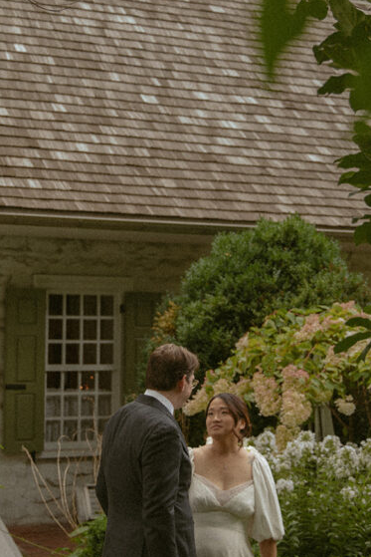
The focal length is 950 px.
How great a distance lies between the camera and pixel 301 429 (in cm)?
839

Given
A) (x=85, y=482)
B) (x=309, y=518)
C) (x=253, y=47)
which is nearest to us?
(x=253, y=47)

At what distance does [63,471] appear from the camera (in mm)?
10460

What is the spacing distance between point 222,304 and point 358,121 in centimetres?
788

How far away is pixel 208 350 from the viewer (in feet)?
28.3

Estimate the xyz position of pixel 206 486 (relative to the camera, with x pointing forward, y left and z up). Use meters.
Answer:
(4.83, -0.10, -1.04)

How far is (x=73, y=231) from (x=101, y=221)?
21.2 inches

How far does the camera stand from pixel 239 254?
8824 mm

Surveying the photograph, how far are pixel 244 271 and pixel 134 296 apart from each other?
241 centimetres

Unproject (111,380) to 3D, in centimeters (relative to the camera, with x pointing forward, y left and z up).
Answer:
(1111, 85, -117)

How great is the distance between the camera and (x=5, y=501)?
33.2 ft

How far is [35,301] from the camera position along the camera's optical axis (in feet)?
33.9

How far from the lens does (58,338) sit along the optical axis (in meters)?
11.0

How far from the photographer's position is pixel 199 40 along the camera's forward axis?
43.8 feet

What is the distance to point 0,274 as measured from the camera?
10310mm

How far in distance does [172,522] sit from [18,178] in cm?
648

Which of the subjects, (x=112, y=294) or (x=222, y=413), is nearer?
(x=222, y=413)

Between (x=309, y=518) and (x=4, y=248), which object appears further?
(x=4, y=248)

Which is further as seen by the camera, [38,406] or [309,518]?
[38,406]

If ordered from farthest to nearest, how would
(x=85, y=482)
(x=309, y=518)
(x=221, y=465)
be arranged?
1. (x=85, y=482)
2. (x=309, y=518)
3. (x=221, y=465)

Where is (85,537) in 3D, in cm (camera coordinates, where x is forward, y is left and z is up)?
(753, 79, -202)

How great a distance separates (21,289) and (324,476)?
472cm

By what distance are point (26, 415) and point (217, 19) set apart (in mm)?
6739
